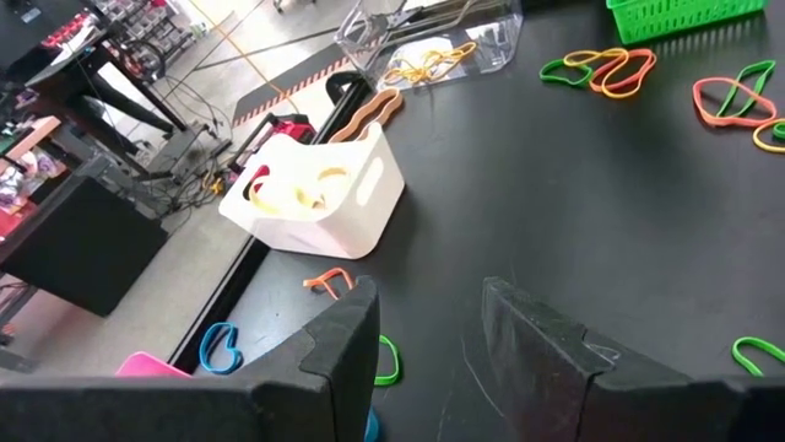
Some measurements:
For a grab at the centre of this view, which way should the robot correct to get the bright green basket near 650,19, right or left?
Right.

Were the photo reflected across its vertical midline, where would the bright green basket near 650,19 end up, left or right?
Left.

